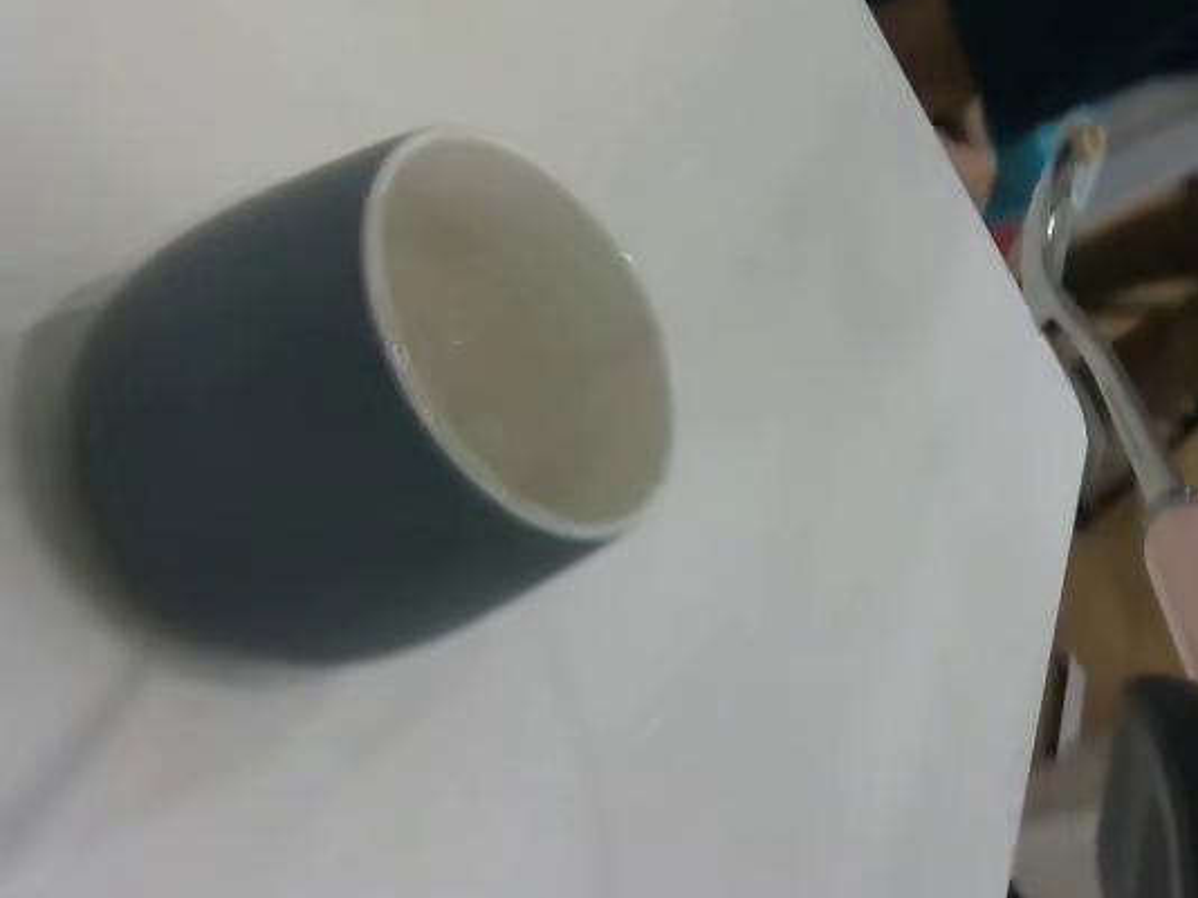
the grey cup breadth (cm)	11
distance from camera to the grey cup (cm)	22
